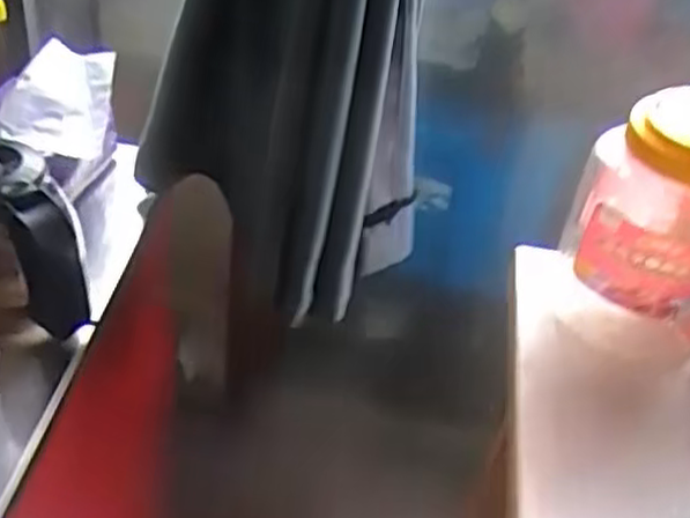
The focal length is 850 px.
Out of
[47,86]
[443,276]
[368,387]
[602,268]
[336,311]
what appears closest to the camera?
[602,268]

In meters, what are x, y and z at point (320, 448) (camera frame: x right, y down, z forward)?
(-0.048, 0.372, 1.668)

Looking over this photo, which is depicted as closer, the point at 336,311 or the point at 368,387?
the point at 336,311

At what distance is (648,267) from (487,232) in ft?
2.111

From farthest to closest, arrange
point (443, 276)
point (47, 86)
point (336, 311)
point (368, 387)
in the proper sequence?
point (368, 387) → point (443, 276) → point (47, 86) → point (336, 311)

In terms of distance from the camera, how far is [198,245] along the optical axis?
3.281 feet

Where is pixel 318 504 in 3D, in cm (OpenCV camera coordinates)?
(-5.3, 49.3, 170.0)

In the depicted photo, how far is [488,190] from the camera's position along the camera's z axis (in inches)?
42.95

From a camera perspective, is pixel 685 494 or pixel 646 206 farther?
pixel 646 206

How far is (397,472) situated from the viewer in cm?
163.1

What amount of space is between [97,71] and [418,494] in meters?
1.097

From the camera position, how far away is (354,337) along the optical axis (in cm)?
150.2

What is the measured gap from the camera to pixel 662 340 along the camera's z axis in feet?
1.961

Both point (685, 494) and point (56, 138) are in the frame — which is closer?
point (685, 494)

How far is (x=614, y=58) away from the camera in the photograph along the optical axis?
2.905ft

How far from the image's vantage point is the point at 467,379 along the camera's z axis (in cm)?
146.5

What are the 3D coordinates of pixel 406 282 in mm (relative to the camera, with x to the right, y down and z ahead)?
(98, 38, 1351)

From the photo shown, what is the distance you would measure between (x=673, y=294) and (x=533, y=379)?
0.346ft

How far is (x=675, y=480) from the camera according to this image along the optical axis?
0.511 meters

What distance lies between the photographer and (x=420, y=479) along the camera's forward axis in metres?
1.612

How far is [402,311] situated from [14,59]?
29.63 inches

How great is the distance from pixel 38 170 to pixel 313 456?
1.164m

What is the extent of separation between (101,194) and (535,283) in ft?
1.374
